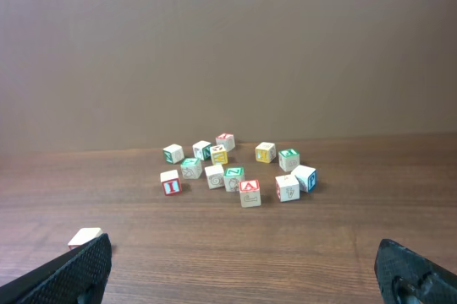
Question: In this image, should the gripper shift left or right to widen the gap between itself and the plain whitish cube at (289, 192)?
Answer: left

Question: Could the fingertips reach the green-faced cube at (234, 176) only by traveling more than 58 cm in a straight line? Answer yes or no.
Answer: no

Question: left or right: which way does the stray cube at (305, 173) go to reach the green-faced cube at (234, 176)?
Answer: left

